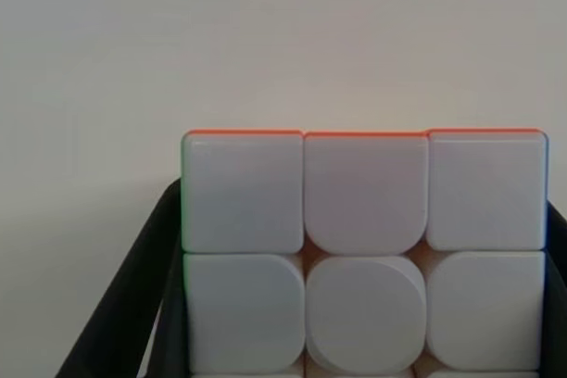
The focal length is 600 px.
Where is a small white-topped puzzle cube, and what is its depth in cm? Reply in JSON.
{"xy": [362, 165], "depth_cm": 10.0}
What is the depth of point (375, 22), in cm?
17.8
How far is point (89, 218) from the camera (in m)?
0.175
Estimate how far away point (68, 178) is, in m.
0.175
